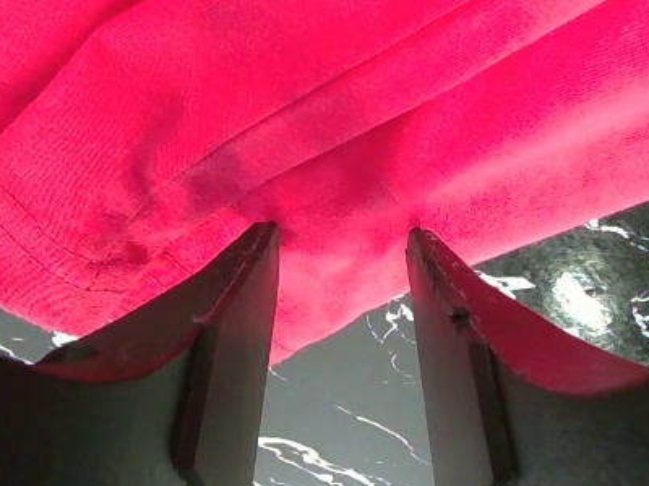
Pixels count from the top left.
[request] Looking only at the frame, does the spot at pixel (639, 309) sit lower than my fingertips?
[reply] Yes.
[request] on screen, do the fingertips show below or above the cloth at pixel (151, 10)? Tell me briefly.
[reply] In the image, the fingertips are below the cloth at pixel (151, 10).
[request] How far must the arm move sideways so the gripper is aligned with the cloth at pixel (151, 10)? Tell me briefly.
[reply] Just about 1.4 inches left.
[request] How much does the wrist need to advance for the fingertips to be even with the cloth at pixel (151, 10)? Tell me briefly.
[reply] Roughly 0.7 inches.
